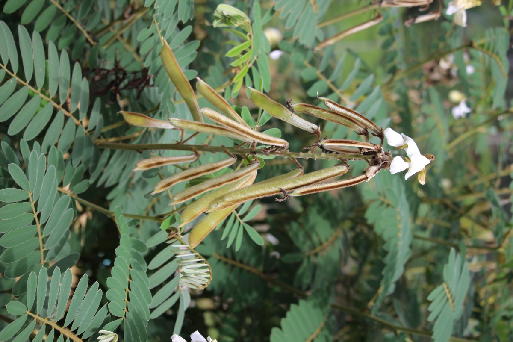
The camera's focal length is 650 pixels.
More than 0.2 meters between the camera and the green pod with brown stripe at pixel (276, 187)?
Yep.
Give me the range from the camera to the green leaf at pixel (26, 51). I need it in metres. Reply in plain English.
The distance from the camera to the green leaf at pixel (26, 51) is 0.395 meters.
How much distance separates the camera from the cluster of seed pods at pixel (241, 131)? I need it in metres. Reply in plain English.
The distance from the camera to the cluster of seed pods at pixel (241, 131) is 0.336 meters.
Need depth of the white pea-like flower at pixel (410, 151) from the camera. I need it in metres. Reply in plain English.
In camera coordinates, the white pea-like flower at pixel (410, 151) has a depth of 0.334 meters.
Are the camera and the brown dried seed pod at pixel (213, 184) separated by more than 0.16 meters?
Yep.
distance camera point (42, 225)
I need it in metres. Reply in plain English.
By my estimate, point (42, 225) is 0.388 meters from the camera.
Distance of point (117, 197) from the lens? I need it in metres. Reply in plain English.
Point (117, 197) appears at a camera distance of 0.468 meters.
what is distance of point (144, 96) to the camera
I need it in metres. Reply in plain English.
Point (144, 96) sits 0.468 meters from the camera.
